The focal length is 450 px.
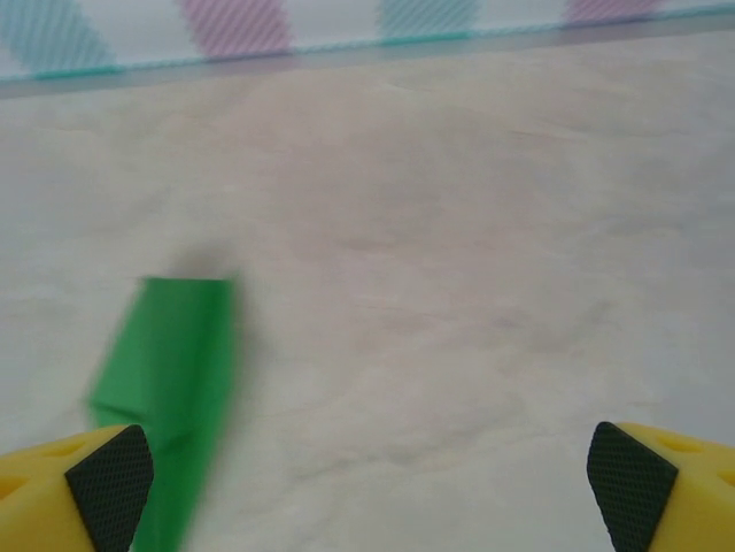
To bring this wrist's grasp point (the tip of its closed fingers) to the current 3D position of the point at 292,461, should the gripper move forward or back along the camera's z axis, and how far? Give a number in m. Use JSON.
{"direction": "forward", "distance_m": 0.197}

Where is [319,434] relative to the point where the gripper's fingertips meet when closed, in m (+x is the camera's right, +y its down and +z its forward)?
(-0.029, 0.067, 0.202)

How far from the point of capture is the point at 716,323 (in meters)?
0.305

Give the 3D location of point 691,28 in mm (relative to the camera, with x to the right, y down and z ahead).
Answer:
(296, -224, 402)

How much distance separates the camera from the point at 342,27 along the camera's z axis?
393 millimetres

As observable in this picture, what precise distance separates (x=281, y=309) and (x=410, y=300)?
0.306 feet

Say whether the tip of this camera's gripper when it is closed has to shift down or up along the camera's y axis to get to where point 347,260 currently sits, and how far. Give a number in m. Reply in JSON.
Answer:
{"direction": "up", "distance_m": 0.048}

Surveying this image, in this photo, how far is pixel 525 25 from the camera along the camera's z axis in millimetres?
404

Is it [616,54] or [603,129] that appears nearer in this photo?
[603,129]

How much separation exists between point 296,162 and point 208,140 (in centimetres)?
8.1

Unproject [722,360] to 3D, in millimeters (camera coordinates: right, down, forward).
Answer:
(239, 55, 296)

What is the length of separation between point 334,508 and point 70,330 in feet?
0.758

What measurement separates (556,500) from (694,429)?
0.100 m

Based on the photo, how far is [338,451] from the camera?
0.290 m

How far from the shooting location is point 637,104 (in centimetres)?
37.6

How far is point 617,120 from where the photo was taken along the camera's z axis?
371mm

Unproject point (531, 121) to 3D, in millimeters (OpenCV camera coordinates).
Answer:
(141, -130, 375)

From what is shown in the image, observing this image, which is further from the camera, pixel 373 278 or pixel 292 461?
pixel 373 278

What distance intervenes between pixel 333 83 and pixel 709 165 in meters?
0.314

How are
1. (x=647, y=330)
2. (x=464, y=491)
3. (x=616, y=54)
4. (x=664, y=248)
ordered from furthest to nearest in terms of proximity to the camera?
(x=616, y=54) → (x=664, y=248) → (x=647, y=330) → (x=464, y=491)

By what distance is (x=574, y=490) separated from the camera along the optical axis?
0.273 metres

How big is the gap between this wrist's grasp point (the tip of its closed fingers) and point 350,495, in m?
0.213

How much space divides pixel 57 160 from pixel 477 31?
0.387 metres

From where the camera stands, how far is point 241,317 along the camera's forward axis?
328 millimetres

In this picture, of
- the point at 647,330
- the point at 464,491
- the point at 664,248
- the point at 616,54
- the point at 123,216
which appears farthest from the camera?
the point at 616,54

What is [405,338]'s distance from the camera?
0.315 metres

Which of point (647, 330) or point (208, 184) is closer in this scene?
point (647, 330)
